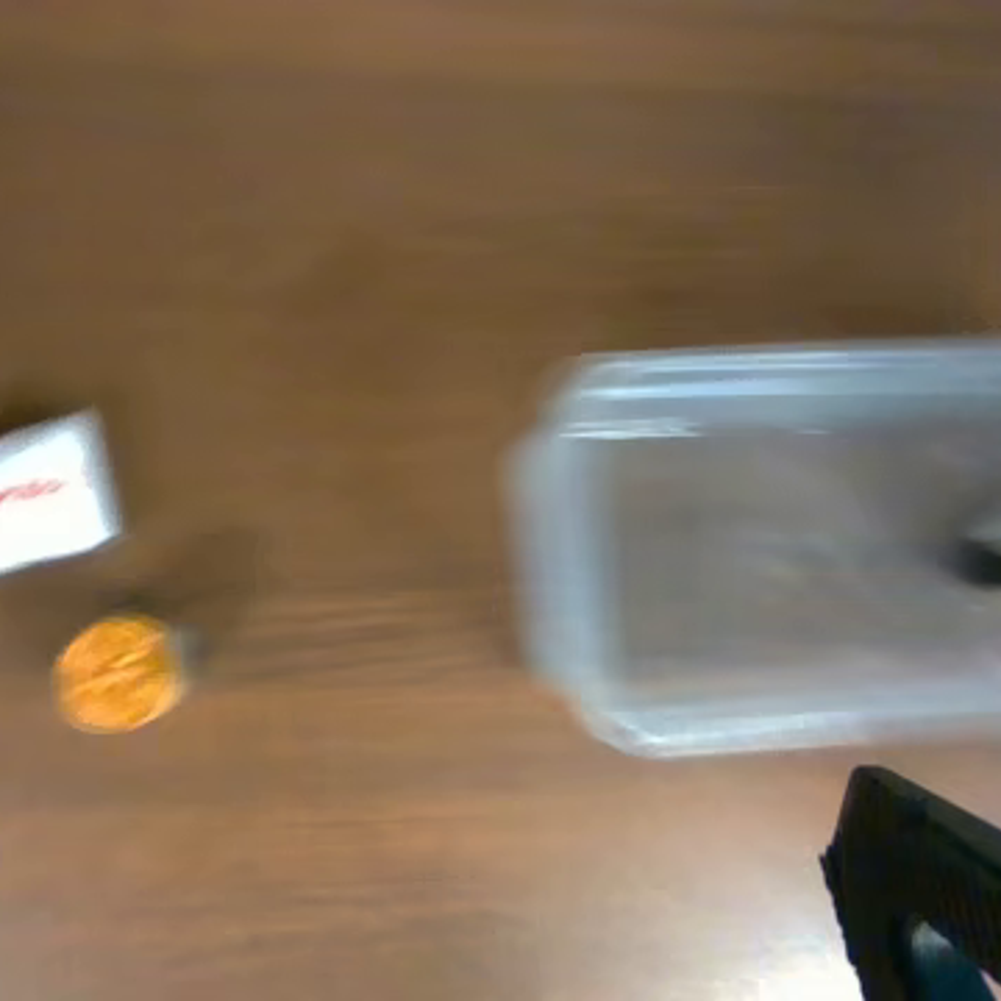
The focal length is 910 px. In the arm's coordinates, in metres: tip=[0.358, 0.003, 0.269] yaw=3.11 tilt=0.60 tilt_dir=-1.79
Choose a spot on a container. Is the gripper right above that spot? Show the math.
Container: at (752, 485)
Going straight down, the gripper lands at: (313, 669)
Error right in the picture ≈ 0.195 m
Error up in the picture ≈ 0.083 m
Picture right, in the arm's axes = (cos(yaw), sin(yaw)) = (cos(3.11), sin(3.11)) = (-1.000, 0.032)
Picture up, in the arm's axes = (-sin(yaw), cos(yaw)) = (-0.032, -1.000)
Move = error right × picture right + error up × picture up = 0.195 × (-1.000, 0.032) + 0.083 × (-0.032, -1.000) = (-0.198, -0.077) m
Goal = tip + move = (0.358, 0.003) + (-0.198, -0.077) = (0.160, -0.074) m
Length of the move = √((-0.198)² + (-0.077)²) = 0.212 m
Lined up (within 0.02 m)? 0.212 ≥ 0.02, so no
